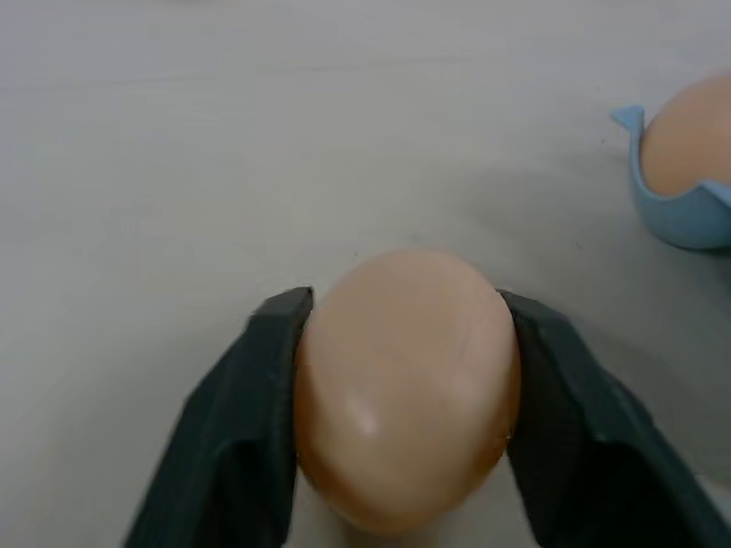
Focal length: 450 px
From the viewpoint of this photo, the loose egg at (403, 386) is 2.7 in away.
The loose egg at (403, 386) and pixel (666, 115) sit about 5.0 in from each other.
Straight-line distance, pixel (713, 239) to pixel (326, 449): 5.0 in.
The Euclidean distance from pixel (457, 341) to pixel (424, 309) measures 0.3 in.
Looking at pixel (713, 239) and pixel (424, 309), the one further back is pixel (713, 239).
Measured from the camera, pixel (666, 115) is 5.3 in away.
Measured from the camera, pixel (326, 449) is 2.7 in away.
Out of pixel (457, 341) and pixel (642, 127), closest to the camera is pixel (457, 341).
